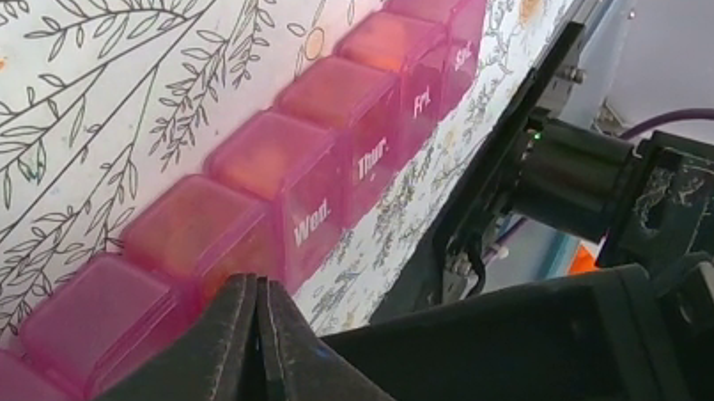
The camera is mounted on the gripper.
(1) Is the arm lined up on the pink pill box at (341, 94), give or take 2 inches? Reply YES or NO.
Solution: YES
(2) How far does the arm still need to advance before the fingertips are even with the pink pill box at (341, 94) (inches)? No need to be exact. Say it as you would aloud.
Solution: two inches
